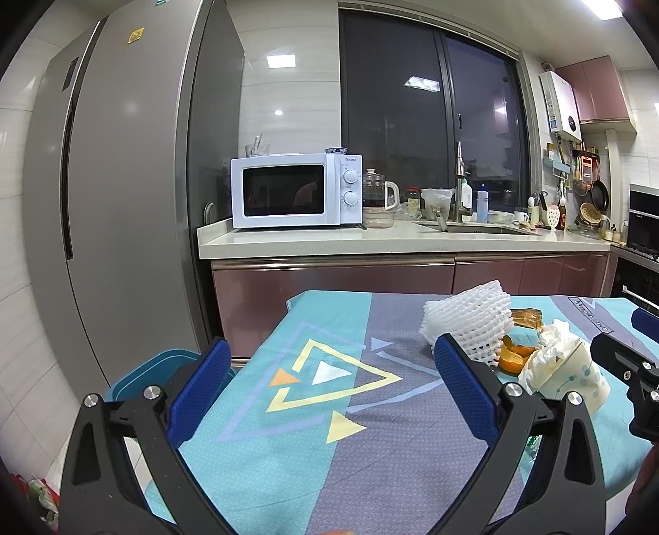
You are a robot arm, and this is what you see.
**Question:** The counter at <371, 243> — depth, in inches? Round it.
**Answer:** The counter at <371, 243> has a depth from the camera of 27 inches.

**Question:** How far off is the blue bin at <144, 371> from whoever took this picture, in inches? Round it.
**Answer:** The camera is separated from the blue bin at <144, 371> by 13 inches.

**Question:** is the point at <280, 136> nearer to camera compared to the tall grey fridge at <124, 185>
**Answer:** No.

**Question:** What's the camera's distance to the white microwave at <297, 189>, in inches? Round it.
**Answer:** The camera sees the white microwave at <297, 189> at a depth of 33 inches.

**Question:** Would you say the point at <415, 115> lies more than 30 inches from where the camera is?
**Answer:** Yes.

**Question:** How far from the counter at <371, 243> is the blue bin at <144, 371>, in inches? Round it.
**Answer:** The distance from the blue bin at <144, 371> to the counter at <371, 243> is 24 inches.

**Question:** From the camera, how far is the point at <394, 303>, in inches? Round it.
**Answer:** In this image, the depth of the point at <394, 303> is roughly 18 inches.

**Question:** Which is nearer in depth, the point at <438, 229> or the point at <463, 76>?
**Answer:** In the depth comparison of the point at <438, 229> and the point at <463, 76>, the closer one is the point at <438, 229>.

